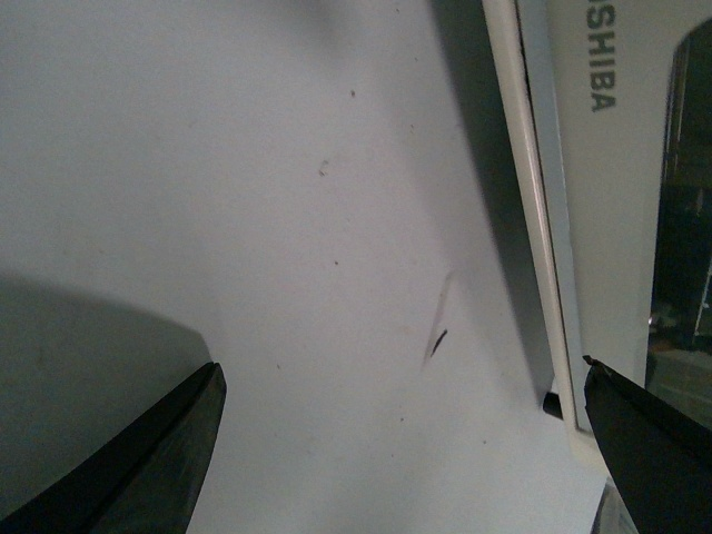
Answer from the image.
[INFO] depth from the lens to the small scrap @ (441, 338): 19 centimetres
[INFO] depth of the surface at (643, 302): 17 centimetres
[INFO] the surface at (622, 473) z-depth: 9 centimetres
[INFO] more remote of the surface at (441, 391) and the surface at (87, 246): The surface at (441, 391)
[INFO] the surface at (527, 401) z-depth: 32 centimetres
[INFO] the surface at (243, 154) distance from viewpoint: 10 centimetres
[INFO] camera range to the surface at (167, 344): 9 centimetres
